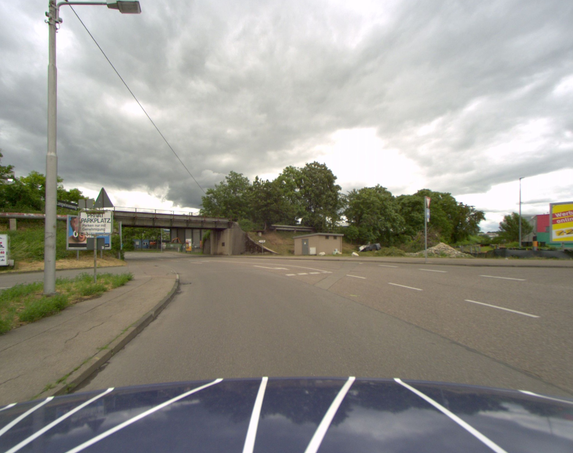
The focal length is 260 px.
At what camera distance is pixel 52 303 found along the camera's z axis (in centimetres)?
578

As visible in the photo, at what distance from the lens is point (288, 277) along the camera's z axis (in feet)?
41.6

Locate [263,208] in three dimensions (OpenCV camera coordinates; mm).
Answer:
(-3796, -2754, 40759)

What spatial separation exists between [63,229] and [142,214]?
9800 millimetres

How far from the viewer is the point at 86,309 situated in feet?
19.9

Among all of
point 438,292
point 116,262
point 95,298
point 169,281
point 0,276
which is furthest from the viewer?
point 116,262

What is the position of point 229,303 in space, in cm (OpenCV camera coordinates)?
(-174, 234, 753)

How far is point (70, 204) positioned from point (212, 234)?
20.9m

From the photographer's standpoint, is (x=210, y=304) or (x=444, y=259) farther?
(x=444, y=259)

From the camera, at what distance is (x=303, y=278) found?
12.2m

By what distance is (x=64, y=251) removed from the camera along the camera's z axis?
20.3 meters

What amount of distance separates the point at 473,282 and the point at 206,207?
149ft

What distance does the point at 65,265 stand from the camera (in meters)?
17.8

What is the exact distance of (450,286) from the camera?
9.13 m

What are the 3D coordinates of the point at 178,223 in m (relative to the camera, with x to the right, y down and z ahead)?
(-15.78, -0.36, 36.21)

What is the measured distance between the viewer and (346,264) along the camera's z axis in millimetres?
18287

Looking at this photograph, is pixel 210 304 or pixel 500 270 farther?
pixel 500 270

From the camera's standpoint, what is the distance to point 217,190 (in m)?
47.7

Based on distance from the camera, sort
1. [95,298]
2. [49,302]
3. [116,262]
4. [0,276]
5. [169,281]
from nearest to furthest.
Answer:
[49,302], [95,298], [169,281], [0,276], [116,262]

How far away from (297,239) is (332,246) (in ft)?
17.1

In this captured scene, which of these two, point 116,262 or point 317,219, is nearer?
point 116,262

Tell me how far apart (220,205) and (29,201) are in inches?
1165

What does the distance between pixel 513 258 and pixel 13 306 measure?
25.9 meters
